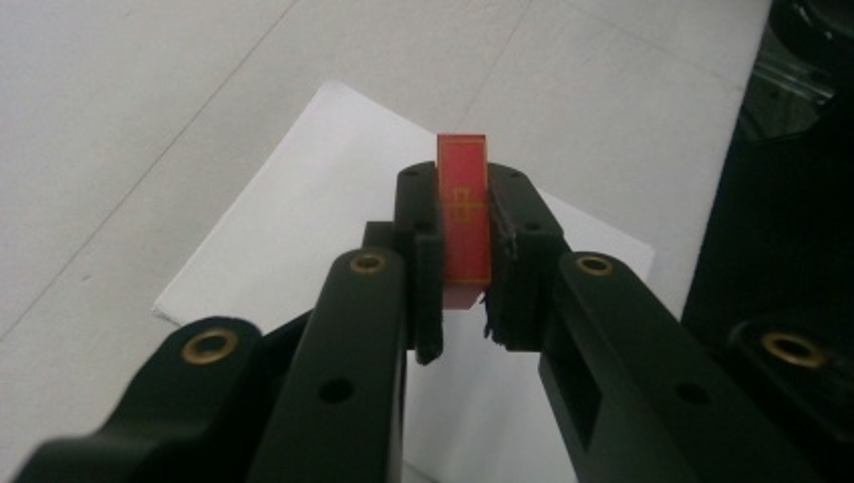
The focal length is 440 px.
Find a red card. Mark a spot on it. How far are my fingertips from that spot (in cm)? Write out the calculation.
Where the fingertips would meet: pixel (446, 222), depth ≈ 10.8 cm
Red card: pixel (464, 184), depth ≈ 10.5 cm
Forward = object depth - fingertip depth = 10.5 - 10.8 = -0.3 cm
Right of the fingertips ≈ 0.4 cm
Down from the fingertips ≈ -0.9 cm
Straight-line distance = √(forward² + right² + down²) = √((-0.3)² + 0.4² + (-0.9)²) = 1.0 cm
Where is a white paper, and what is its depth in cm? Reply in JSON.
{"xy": [482, 429], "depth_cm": 14.2}
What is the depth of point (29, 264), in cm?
14.7
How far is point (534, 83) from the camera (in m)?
0.19
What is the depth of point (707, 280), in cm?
20.8
